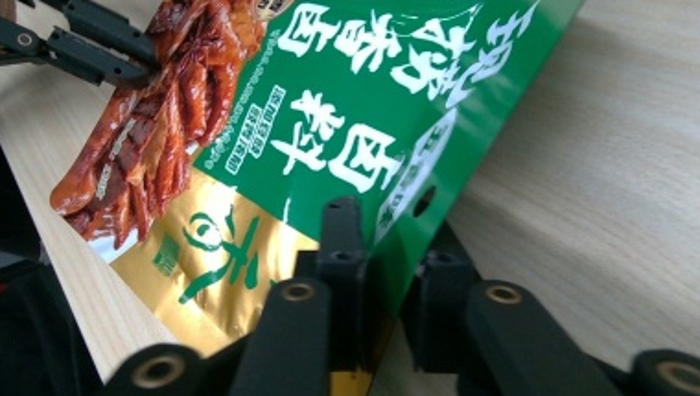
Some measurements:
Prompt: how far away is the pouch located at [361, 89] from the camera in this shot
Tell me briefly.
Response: Maybe 5 inches.

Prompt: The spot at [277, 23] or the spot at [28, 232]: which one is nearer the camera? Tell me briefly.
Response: Looks like the spot at [277, 23].

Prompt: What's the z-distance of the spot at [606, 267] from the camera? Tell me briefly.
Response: About 4 inches.

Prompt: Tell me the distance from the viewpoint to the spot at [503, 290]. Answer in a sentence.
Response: The camera is 3 inches from the spot at [503, 290].

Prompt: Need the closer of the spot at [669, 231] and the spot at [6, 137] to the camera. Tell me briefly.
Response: the spot at [669, 231]

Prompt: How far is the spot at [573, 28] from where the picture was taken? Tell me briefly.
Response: Maybe 5 inches.

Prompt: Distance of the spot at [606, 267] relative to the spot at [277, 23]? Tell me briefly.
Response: approx 6 inches

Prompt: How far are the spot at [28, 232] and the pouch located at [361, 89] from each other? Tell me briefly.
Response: 18 inches

